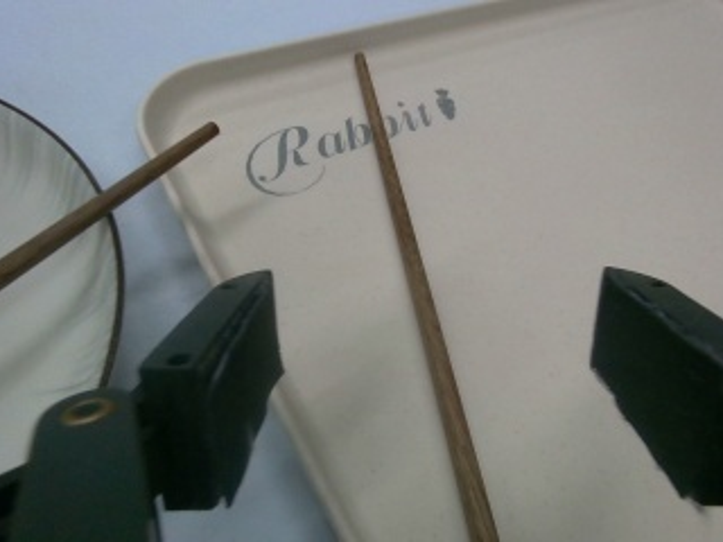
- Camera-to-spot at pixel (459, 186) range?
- Roughly 0.19 metres.
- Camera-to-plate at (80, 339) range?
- Roughly 0.13 metres.
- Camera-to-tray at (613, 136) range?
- Roughly 0.22 metres.
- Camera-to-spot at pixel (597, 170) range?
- Roughly 0.21 metres.
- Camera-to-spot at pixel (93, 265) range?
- Roughly 0.13 metres.
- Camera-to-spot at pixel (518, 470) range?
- Roughly 0.14 metres.
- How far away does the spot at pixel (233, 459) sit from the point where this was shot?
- Roughly 0.07 metres.
